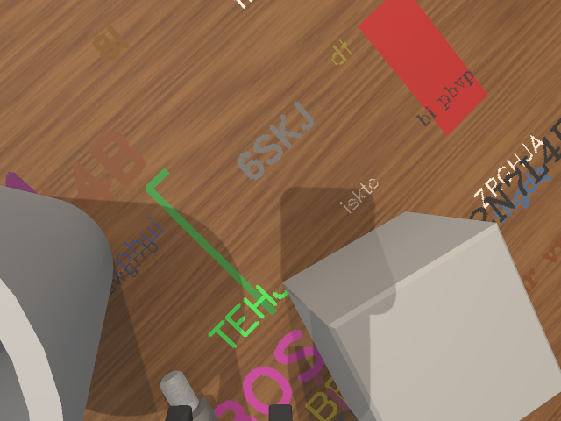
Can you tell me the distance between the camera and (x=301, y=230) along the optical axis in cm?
16.4

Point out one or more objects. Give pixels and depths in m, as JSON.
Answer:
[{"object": "block", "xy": [428, 324], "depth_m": 0.118}]

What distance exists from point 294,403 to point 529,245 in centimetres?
11.1

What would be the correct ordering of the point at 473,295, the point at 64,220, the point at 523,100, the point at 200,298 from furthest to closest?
the point at 523,100, the point at 200,298, the point at 473,295, the point at 64,220

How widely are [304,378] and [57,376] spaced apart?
132mm

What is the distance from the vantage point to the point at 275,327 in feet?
0.54

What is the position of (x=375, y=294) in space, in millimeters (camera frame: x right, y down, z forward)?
(24, 21, 116)

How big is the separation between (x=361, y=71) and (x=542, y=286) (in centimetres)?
11.4

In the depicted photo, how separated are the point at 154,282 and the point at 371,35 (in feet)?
0.38

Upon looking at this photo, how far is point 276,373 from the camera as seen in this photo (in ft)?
0.54

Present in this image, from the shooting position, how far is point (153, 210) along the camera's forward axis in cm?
15.2

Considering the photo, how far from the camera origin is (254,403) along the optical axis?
6.44 inches

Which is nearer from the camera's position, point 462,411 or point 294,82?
point 462,411

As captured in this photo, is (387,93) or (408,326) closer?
(408,326)

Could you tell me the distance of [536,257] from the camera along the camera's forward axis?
186 mm

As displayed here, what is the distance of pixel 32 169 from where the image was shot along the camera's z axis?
5.66 inches

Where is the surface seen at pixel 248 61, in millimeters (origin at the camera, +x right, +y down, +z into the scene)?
(-11, -50, 156)

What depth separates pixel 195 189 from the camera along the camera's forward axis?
15.5cm
